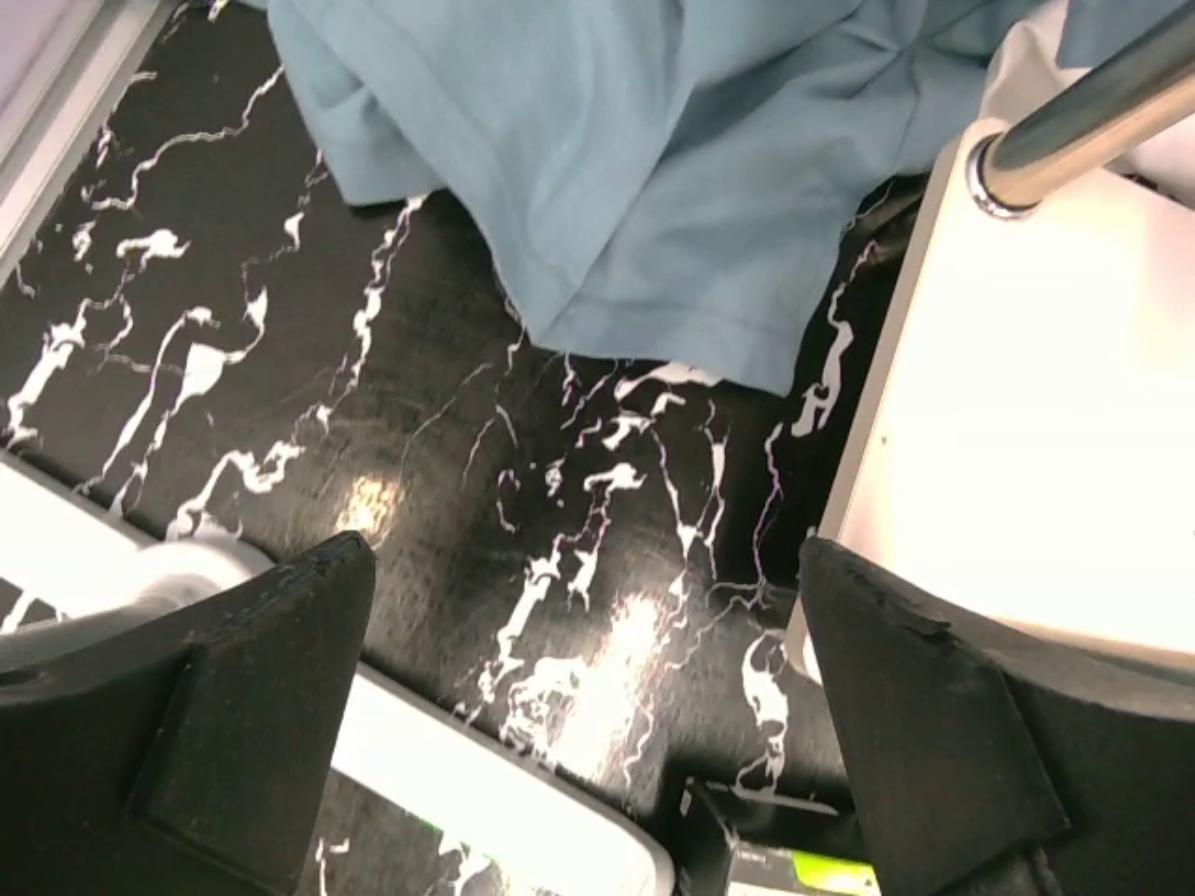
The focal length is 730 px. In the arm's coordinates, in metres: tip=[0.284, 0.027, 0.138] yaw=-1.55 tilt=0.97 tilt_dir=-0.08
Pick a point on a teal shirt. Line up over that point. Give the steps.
Teal shirt: pixel (710, 168)
Where the gripper would land: (541, 537)
Offset right in the image ≈ 0.057 m
Offset up in the image ≈ 0.136 m
Image right, in the arm's axes = (cos(yaw), sin(yaw)) = (cos(-1.55), sin(-1.55)) = (0.021, -1.000)
Image up, in the arm's axes = (-sin(yaw), cos(yaw)) = (1.000, 0.021)
Move = offset right × image right + offset up × image up = 0.057 × (0.021, -1.000) + 0.136 × (1.000, 0.021) = (0.137, -0.054) m
New position = tip + move = (0.284, 0.027) + (0.137, -0.054) = (0.421, -0.027) m
Length of the move = √(0.137² + (-0.054)²) = 0.147 m
Lined up already (within 0.02 m)? 0.147 ≥ 0.02, so no
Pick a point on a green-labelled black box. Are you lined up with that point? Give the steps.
Green-labelled black box: pixel (794, 863)
Where the gripper would land: (541, 537)
Offset right in the image ≈ 0.077 m
Offset up in the image ≈ -0.101 m
Image right, in the arm's axes = (cos(yaw), sin(yaw)) = (cos(-1.55), sin(-1.55)) = (0.021, -1.000)
Image up, in the arm's axes = (-sin(yaw), cos(yaw)) = (1.000, 0.021)
Move = offset right × image right + offset up × image up = 0.077 × (0.021, -1.000) + (-0.101) × (1.000, 0.021) = (-0.099, -0.079) m
New position = tip + move = (0.284, 0.027) + (-0.099, -0.079) = (0.185, -0.052) m
Length of the move = √((-0.099)² + (-0.079)²) = 0.127 m
Lined up (within 0.02 m)? 0.127 ≥ 0.02, so no
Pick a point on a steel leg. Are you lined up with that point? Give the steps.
Steel leg: pixel (1102, 103)
Where the gripper would land: (541, 537)
Offset right in the image ≈ 0.137 m
Offset up in the image ≈ 0.118 m
Image right, in the arm's axes = (cos(yaw), sin(yaw)) = (cos(-1.55), sin(-1.55)) = (0.021, -1.000)
Image up, in the arm's axes = (-sin(yaw), cos(yaw)) = (1.000, 0.021)
Move = offset right × image right + offset up × image up = 0.137 × (0.021, -1.000) + 0.118 × (1.000, 0.021) = (0.121, -0.135) m
New position = tip + move = (0.284, 0.027) + (0.121, -0.135) = (0.405, -0.108) m
Length of the move = √(0.121² + (-0.135)²) = 0.181 m
Lined up (within 0.02 m)? 0.181 ≥ 0.02, so no
